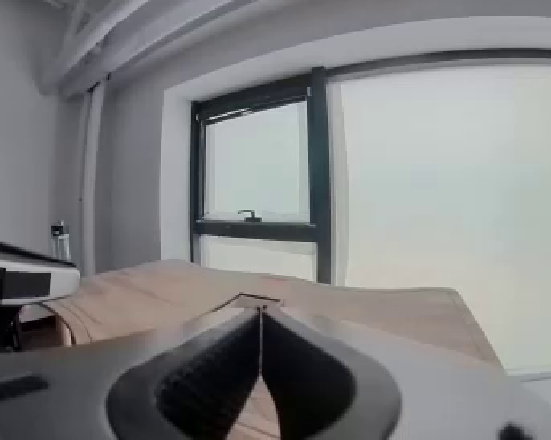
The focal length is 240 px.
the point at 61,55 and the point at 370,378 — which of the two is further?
the point at 61,55

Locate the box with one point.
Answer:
(254, 301)

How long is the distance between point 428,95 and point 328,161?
0.623 m

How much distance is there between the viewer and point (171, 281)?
0.958 m

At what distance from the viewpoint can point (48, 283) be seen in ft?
0.460

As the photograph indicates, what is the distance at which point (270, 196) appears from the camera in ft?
4.785

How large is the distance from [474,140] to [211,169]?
1581 millimetres

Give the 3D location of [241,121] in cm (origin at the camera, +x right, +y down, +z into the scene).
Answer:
(-21.9, -64.3, 148.6)

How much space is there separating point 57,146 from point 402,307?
2.529 meters

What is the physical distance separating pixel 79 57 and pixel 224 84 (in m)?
0.994

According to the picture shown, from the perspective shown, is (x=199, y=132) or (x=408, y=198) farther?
(x=199, y=132)

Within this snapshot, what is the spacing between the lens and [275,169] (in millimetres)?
1428

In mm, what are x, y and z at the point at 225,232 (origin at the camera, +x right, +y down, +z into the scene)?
(-318, 81, 1543)

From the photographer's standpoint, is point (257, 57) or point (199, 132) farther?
point (199, 132)

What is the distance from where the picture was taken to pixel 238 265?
5.179 ft

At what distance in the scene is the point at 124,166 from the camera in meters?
1.559

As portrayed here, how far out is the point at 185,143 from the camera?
1547 millimetres

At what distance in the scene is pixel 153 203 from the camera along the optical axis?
1.416 m
